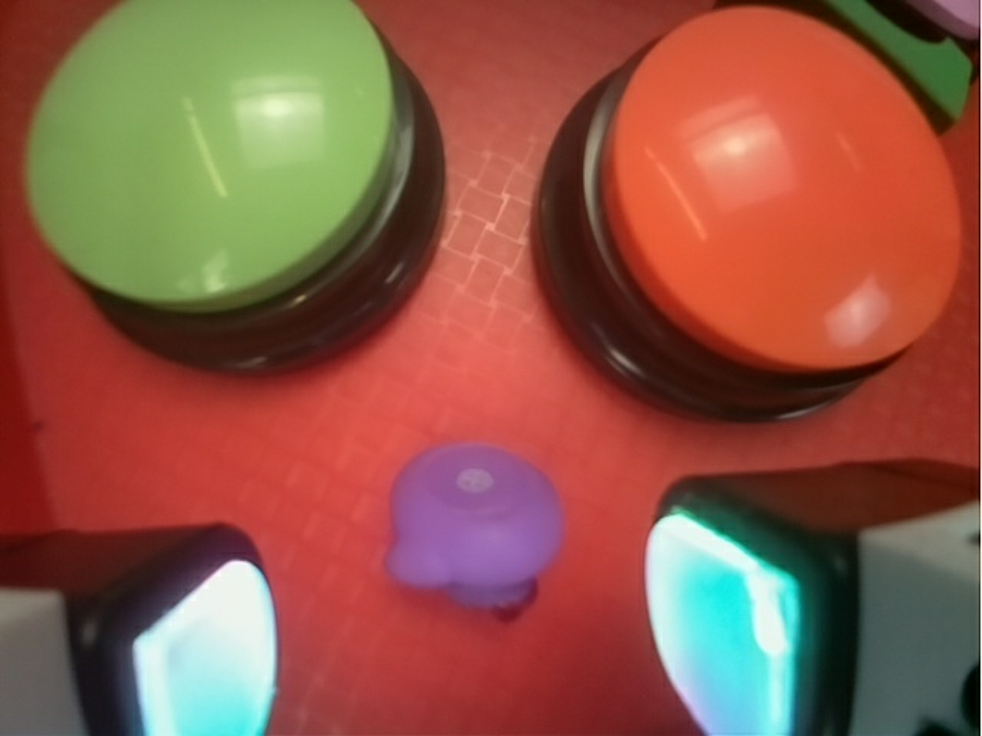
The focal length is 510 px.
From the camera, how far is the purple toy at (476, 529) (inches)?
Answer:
3.2
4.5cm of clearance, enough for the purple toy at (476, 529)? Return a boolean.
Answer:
true
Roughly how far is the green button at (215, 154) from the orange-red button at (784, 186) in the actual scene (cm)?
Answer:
9.6
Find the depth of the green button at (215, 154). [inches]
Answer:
3.3
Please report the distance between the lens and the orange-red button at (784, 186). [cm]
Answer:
8.2
